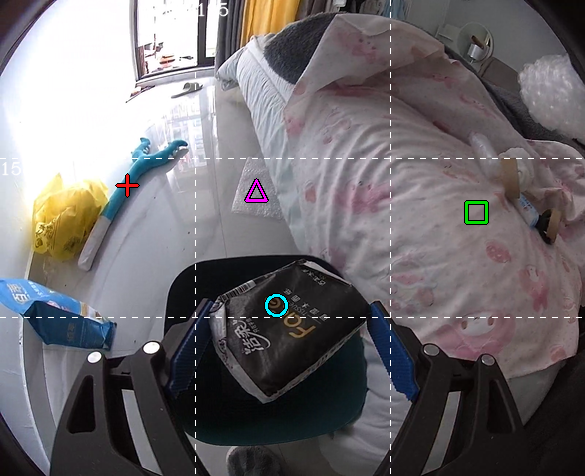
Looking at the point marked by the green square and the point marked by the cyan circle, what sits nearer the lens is the point marked by the cyan circle.
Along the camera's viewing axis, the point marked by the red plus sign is sixty-three centimetres out.
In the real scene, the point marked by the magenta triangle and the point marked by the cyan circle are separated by sixty-seven centimetres, point to point.
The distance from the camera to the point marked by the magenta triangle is seventy-three centimetres.
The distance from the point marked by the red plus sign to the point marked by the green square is ninety-two centimetres.
